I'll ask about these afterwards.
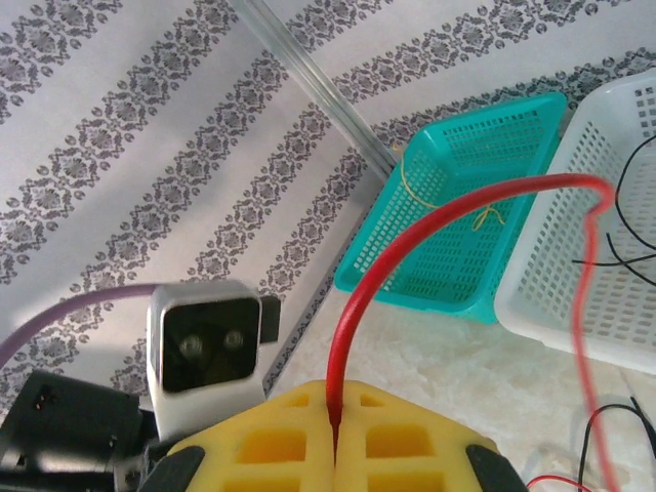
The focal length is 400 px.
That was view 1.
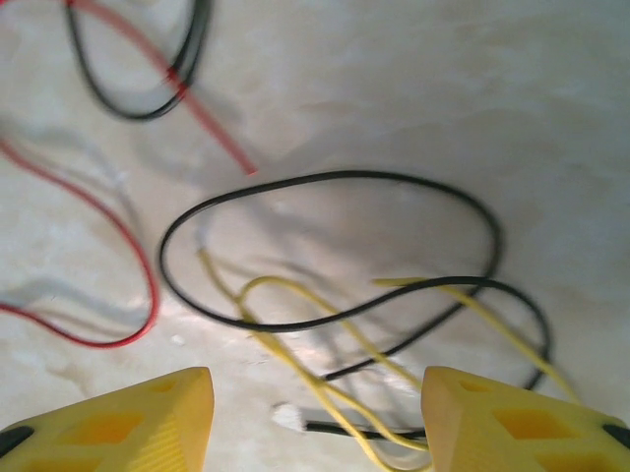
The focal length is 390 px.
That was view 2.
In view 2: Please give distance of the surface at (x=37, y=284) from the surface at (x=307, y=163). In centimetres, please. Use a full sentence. Between the surface at (x=37, y=284) and the surface at (x=307, y=163), the distance is 14.6 centimeters.
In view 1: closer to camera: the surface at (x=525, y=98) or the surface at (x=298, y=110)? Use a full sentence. Of the two, the surface at (x=525, y=98) and the surface at (x=298, y=110), the one nearest the camera is the surface at (x=525, y=98).
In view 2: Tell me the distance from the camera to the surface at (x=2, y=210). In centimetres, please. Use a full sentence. As far as I can tell, the surface at (x=2, y=210) is 18.6 centimeters from the camera.
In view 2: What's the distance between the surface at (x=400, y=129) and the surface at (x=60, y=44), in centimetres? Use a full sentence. A string stretched from the surface at (x=400, y=129) to the surface at (x=60, y=44) would measure 15.6 centimeters.
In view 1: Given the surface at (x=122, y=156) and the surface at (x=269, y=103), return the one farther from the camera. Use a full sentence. Comparing how far the surface at (x=122, y=156) and the surface at (x=269, y=103) are from the camera, the farther is the surface at (x=269, y=103).
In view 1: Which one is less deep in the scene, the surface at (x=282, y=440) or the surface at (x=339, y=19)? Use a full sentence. Comparing how far the surface at (x=282, y=440) and the surface at (x=339, y=19) are from the camera, the nearer is the surface at (x=282, y=440).
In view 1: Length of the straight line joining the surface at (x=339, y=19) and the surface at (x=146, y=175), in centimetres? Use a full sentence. The Euclidean distance from the surface at (x=339, y=19) to the surface at (x=146, y=175) measures 42.0 centimeters.
